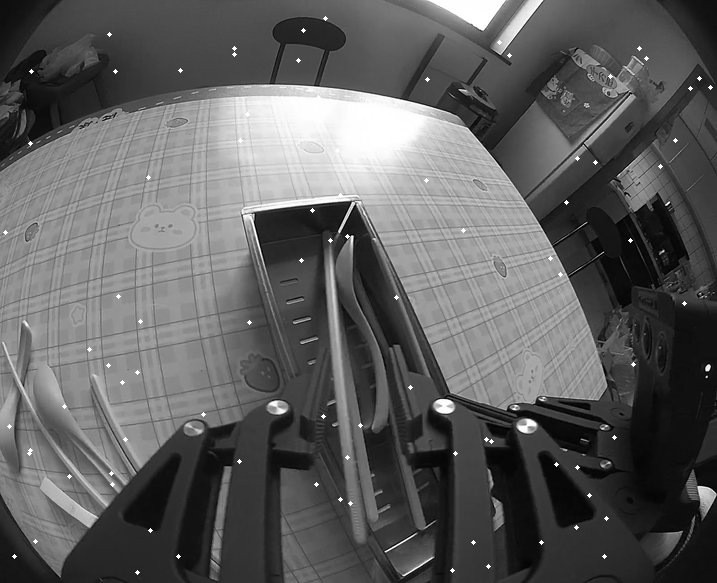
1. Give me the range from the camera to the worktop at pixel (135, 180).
19.6 cm
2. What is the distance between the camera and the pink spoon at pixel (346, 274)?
21.4 cm
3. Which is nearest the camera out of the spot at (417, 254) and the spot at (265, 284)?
The spot at (265, 284)
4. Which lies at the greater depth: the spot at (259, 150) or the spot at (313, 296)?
The spot at (259, 150)
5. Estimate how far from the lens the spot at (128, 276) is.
16.4 cm
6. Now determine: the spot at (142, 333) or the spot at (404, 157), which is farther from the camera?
The spot at (404, 157)
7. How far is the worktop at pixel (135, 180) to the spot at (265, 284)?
20.4 cm
